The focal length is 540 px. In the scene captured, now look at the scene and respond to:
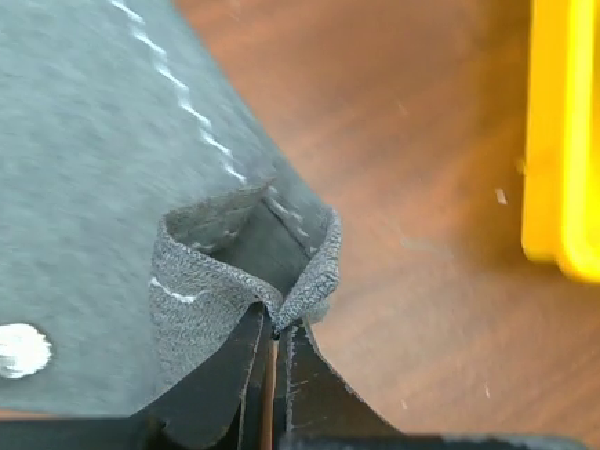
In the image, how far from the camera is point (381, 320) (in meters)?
0.293

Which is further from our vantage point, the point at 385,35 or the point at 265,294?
the point at 385,35

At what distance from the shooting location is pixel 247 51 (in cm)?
30.2

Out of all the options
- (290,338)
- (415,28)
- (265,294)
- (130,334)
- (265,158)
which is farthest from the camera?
(415,28)

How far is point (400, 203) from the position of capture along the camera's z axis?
0.999ft

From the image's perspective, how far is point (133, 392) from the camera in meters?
0.264

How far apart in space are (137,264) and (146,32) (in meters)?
0.125

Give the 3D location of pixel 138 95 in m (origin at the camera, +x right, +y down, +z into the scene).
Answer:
(-0.086, -0.068, 0.287)

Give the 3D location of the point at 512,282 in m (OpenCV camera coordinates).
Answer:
(0.123, 0.033, 0.309)

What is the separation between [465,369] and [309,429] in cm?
24.9

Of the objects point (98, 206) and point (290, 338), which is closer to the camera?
point (290, 338)

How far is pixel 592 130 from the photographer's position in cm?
32.8

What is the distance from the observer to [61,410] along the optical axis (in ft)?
0.846

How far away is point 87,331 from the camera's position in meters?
0.266

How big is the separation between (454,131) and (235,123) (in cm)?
12.8

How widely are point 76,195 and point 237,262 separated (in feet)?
0.320

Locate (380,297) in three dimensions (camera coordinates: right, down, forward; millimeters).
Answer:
(44, 40, 295)

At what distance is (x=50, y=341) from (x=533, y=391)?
0.857 ft

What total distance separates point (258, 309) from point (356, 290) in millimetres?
159

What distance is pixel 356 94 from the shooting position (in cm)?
30.9

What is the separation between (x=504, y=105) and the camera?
32.4 cm

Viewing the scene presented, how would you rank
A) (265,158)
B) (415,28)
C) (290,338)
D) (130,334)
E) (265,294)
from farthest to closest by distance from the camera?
(415,28)
(265,158)
(130,334)
(265,294)
(290,338)

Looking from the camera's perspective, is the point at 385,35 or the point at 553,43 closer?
the point at 553,43
